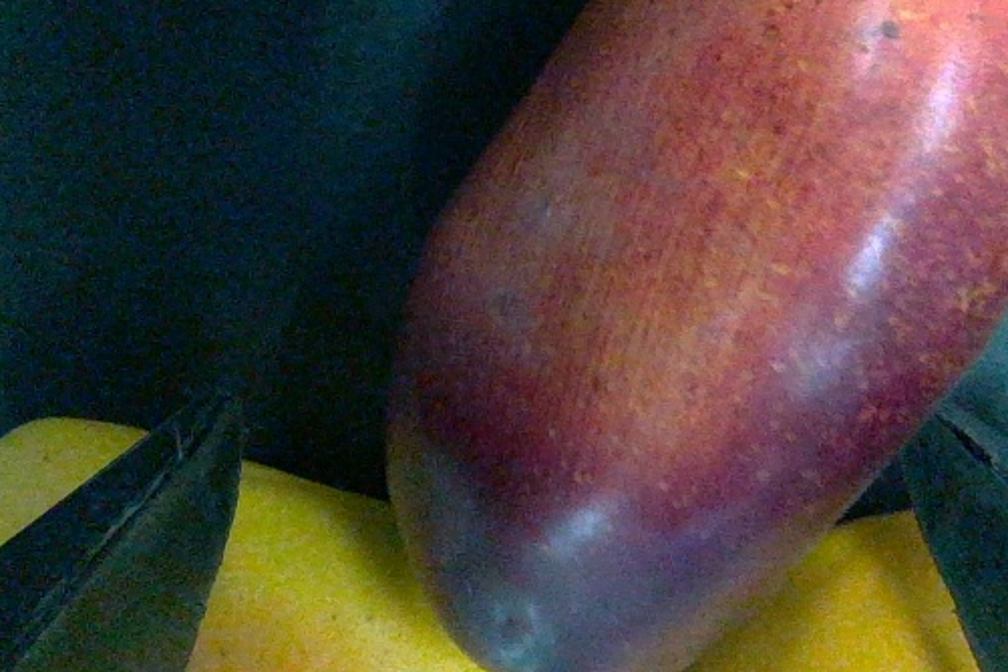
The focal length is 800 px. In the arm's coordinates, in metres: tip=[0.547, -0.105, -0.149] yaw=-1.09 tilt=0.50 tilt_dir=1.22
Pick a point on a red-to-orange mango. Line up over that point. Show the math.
Red-to-orange mango: at (747, 228)
Where the gripper would land: (568, 416)
Offset right in the picture ≈ 0.022 m
Offset up in the picture ≈ 0.028 m
Picture right, in the arm's axes = (cos(yaw), sin(yaw)) = (cos(-1.09), sin(-1.09)) = (0.462, -0.887)
Picture up, in the arm's axes = (-sin(yaw), cos(yaw)) = (0.887, 0.462)
Move = offset right * picture right + offset up * picture up = 0.022 * (0.462, -0.887) + 0.028 * (0.887, 0.462) = (0.035, -0.007) m
Target = tip + move = (0.547, -0.105) + (0.035, -0.007) = (0.582, -0.112) m
Length of the move = sqrt(0.035^2 + (-0.007)^2) = 0.036 m
Lined up before the move (within 0.02 m)? 0.036 >= 0.02, so no
